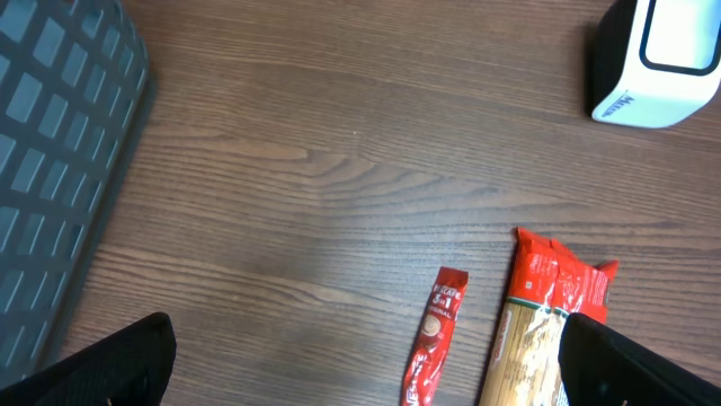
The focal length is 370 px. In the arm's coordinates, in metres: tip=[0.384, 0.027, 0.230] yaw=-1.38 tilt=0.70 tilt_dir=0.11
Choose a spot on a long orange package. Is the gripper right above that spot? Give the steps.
Long orange package: at (559, 287)
Going straight down, the gripper lands at: (342, 307)
Offset right in the image ≈ 0.184 m
Offset up in the image ≈ 0.018 m
Image right, in the arm's axes = (cos(yaw), sin(yaw)) = (cos(-1.38), sin(-1.38)) = (0.190, -0.982)
Image up, in the arm's axes = (-sin(yaw), cos(yaw)) = (0.982, 0.190)
Move = offset right × image right + offset up × image up = 0.184 × (0.190, -0.982) + 0.018 × (0.982, 0.190) = (0.053, -0.177) m
New position = tip + move = (0.384, 0.027) + (0.053, -0.177) = (0.437, -0.150) m
Distance to move = √(0.053² + (-0.177)²) = 0.185 m
Lined up (within 0.02 m)? 0.185 ≥ 0.02, so no
